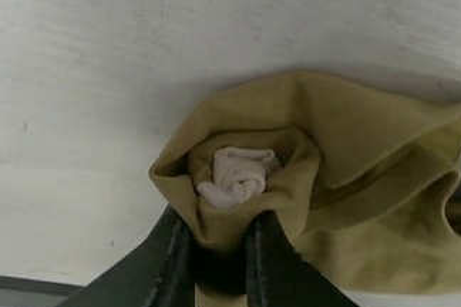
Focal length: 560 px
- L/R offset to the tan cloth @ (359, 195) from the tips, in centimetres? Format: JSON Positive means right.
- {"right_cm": 3.5}
